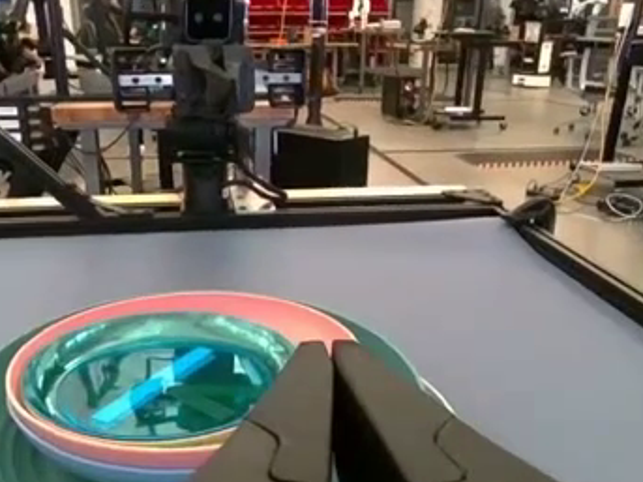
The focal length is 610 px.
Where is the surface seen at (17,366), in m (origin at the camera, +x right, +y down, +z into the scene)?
(-0.170, 0.070, 0.321)

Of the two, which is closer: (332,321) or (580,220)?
(332,321)

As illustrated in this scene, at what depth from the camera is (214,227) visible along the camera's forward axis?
2.432 feet

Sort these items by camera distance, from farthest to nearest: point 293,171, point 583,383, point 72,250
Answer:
point 293,171, point 72,250, point 583,383

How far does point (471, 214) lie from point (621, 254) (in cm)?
277.2

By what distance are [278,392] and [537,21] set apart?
5336mm

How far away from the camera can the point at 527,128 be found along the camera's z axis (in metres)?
4.67

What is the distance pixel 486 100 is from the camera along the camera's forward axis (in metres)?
5.23

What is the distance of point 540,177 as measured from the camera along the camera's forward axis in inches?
152.30

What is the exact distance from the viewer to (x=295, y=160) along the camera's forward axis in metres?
2.30

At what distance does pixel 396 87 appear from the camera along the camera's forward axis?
5007mm

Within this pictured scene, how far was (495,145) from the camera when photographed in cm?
438.8

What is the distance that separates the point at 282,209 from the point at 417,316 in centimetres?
28.9

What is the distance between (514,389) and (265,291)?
0.788 ft

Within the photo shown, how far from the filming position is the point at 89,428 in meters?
0.29

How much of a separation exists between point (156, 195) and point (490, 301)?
45.6 cm

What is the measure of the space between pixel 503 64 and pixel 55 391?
5.34 metres

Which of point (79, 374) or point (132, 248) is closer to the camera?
point (79, 374)

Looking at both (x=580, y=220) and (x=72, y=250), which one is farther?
(x=580, y=220)

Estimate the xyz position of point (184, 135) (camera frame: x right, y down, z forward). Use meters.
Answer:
(-0.161, -0.122, 0.705)

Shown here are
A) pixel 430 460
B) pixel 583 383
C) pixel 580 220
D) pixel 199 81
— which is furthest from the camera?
pixel 580 220

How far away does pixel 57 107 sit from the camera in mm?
1841

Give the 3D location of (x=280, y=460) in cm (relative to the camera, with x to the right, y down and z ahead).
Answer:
(-0.4, 2.3, 6.3)
